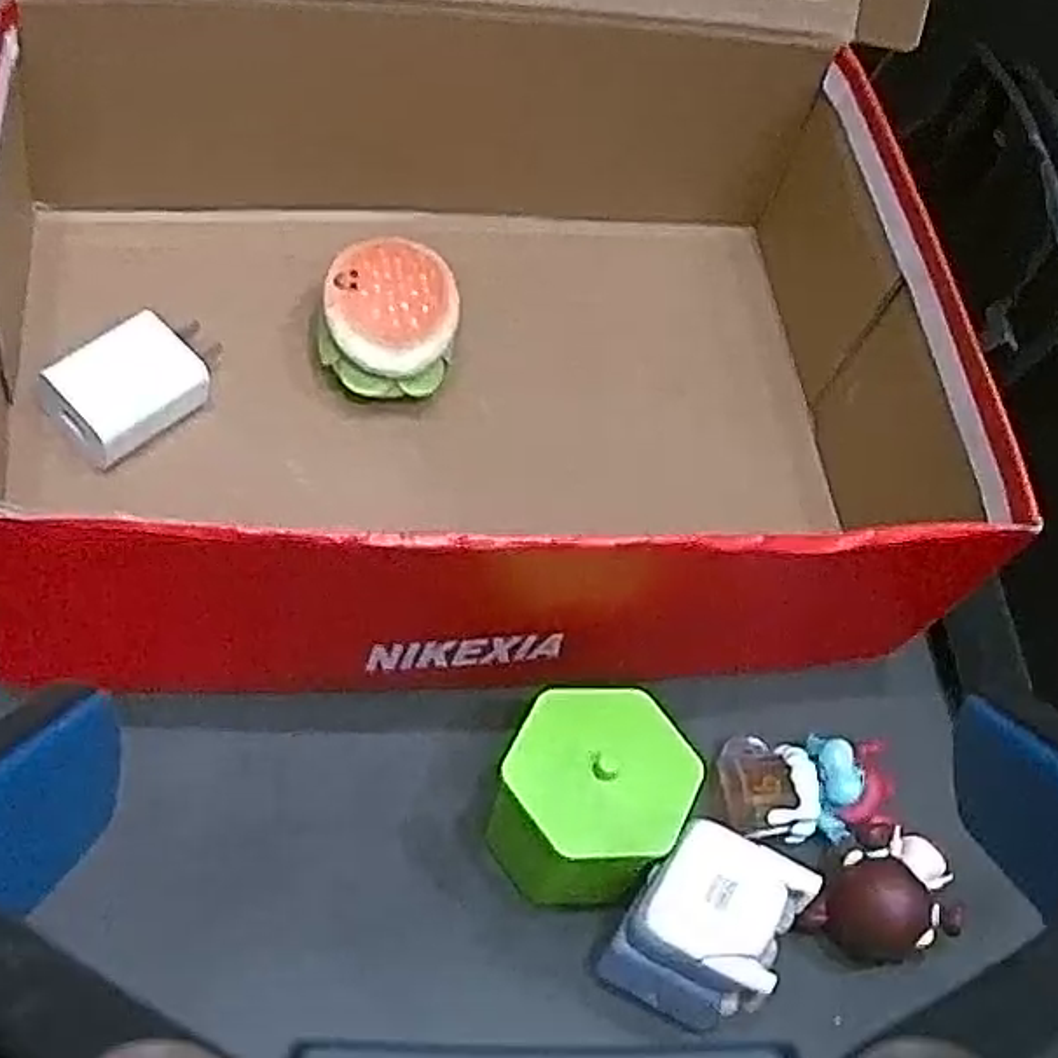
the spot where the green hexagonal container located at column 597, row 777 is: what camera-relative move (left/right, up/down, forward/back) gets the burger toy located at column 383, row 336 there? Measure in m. 0.069 metres to the right, 0.121 metres down and 0.092 metres back.
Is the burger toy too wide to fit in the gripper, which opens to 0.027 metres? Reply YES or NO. YES.
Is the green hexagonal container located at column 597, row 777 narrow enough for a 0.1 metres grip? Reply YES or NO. YES.
